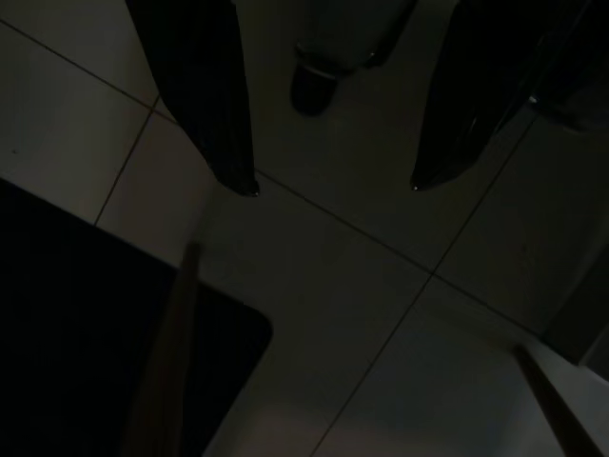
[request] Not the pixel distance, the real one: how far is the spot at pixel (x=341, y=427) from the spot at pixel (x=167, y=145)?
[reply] The Euclidean distance from the spot at pixel (x=341, y=427) to the spot at pixel (x=167, y=145) measures 686 mm.
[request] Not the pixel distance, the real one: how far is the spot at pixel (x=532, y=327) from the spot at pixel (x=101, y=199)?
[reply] The Euclidean distance from the spot at pixel (x=532, y=327) to the spot at pixel (x=101, y=199) measures 893 mm.
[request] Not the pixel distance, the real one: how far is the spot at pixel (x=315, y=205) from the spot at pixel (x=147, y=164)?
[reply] The Euclidean distance from the spot at pixel (x=315, y=205) to the spot at pixel (x=147, y=164) measures 314 mm.
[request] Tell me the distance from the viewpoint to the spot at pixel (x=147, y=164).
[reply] The spot at pixel (x=147, y=164) has a depth from the camera of 684 mm.
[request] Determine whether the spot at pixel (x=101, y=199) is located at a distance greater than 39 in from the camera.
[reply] No.
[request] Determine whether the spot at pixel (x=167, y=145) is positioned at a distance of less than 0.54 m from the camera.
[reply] No.
